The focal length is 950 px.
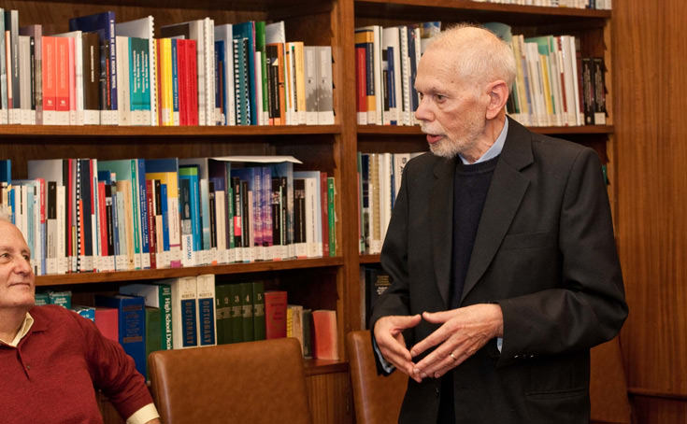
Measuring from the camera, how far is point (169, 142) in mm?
3371

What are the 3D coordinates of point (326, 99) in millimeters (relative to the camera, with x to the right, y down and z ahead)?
(-59, -392, 3312)

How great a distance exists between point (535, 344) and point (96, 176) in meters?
1.53

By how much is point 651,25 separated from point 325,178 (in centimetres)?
141

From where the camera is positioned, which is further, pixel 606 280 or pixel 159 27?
pixel 159 27

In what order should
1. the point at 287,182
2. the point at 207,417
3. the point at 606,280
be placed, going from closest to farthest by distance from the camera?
the point at 606,280 → the point at 207,417 → the point at 287,182

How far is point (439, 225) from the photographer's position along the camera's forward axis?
228 cm

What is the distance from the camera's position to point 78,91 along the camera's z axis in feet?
9.46

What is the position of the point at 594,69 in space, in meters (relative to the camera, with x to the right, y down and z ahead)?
(1.02, -0.58, 3.85)

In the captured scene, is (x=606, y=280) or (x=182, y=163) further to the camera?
(x=182, y=163)

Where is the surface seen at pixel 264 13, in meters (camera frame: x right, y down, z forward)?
(-0.30, -0.74, 3.55)

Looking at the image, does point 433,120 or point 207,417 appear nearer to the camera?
point 433,120

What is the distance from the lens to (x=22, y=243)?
2.53m

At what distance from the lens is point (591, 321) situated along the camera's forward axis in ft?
6.72

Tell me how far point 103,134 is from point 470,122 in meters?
1.23

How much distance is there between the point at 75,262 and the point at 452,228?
4.13ft

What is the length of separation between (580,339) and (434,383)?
1.19ft

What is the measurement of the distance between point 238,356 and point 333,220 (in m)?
0.70

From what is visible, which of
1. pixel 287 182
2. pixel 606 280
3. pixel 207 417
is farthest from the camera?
pixel 287 182

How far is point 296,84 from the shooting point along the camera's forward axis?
128 inches

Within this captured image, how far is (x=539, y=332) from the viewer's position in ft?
6.63

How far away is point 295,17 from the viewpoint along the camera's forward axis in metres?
3.45

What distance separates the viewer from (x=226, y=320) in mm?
3211
